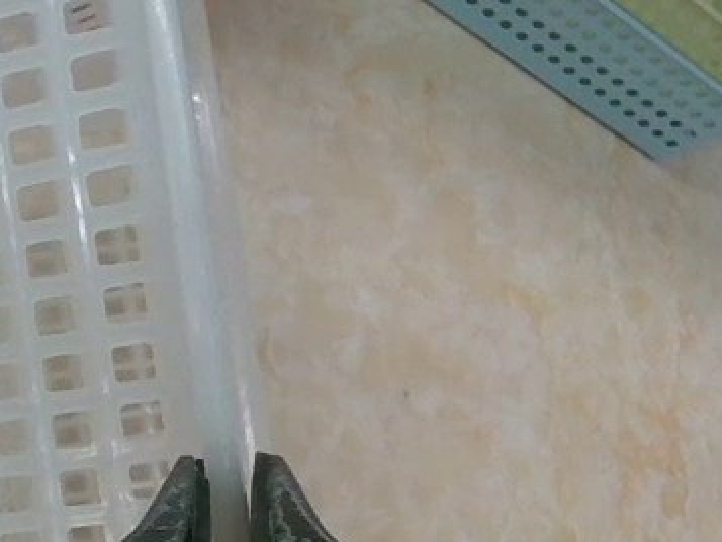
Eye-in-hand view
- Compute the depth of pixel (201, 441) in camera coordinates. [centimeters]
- 14.7 centimeters
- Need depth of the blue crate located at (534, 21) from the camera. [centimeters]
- 61.1 centimeters
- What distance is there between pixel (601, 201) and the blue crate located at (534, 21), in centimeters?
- 13.7 centimeters
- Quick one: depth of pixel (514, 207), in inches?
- 23.7 inches
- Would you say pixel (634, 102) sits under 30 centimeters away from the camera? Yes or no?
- no
